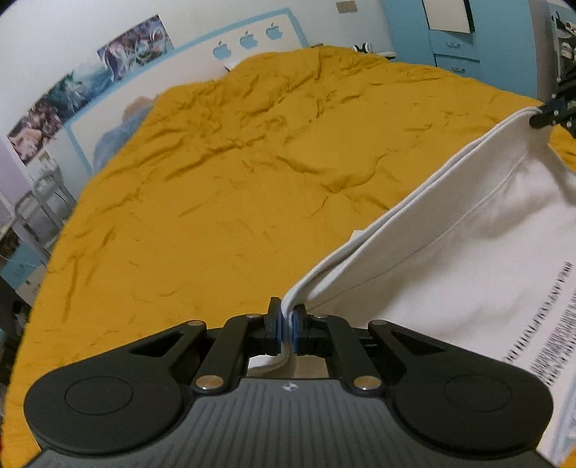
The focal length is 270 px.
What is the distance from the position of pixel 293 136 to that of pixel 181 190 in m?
0.28

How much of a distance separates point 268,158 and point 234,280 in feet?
0.97

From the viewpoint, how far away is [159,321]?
0.29 metres

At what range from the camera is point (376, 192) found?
326 mm

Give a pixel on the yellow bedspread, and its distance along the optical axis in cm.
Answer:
[215,198], 47.3 cm

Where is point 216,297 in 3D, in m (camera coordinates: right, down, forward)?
(-0.081, 0.063, 0.287)

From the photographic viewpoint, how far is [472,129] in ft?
1.16

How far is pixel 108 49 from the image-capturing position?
39.78 inches

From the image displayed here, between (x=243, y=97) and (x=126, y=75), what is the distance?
90.9cm

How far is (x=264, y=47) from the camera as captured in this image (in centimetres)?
132.1

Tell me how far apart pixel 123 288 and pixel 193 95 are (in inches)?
38.62

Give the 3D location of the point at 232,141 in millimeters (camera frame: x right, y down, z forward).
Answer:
(-158, -274, 693)

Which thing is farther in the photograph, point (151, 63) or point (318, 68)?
point (151, 63)

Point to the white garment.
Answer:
[449,252]

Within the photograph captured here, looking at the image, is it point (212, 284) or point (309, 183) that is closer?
point (212, 284)

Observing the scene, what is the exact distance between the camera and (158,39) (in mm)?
1114

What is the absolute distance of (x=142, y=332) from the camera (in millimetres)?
281

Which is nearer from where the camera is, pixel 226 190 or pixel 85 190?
pixel 226 190

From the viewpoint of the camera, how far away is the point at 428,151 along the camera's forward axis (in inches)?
13.70
